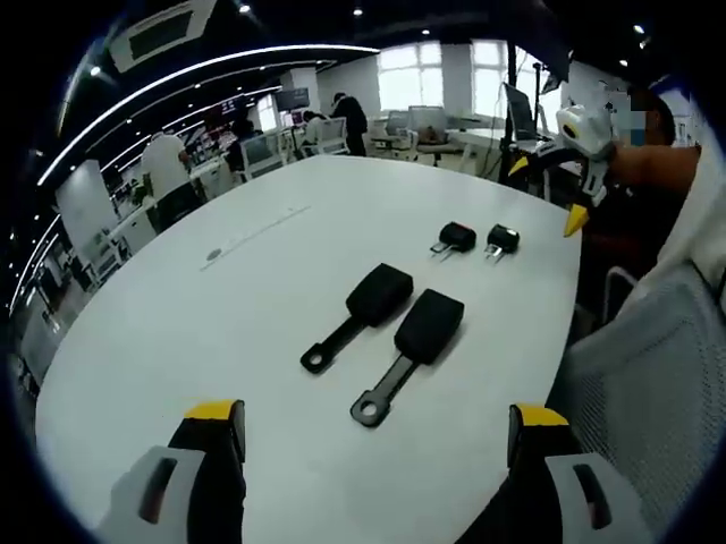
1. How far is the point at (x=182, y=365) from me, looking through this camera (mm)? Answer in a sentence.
The distance between the lens and the point at (x=182, y=365) is 244mm.
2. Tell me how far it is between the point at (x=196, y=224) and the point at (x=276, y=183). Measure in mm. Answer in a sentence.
The straight-line distance between the point at (x=196, y=224) and the point at (x=276, y=183) is 332mm.
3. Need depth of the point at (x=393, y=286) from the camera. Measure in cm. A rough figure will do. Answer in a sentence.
Relative to the camera, the point at (x=393, y=286) sits at a depth of 27cm.
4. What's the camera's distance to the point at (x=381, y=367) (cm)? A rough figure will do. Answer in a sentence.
The distance from the camera to the point at (x=381, y=367) is 23cm.
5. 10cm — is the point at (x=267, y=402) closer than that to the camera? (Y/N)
N
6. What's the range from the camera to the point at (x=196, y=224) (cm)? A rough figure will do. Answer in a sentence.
The point at (x=196, y=224) sits 66cm from the camera.
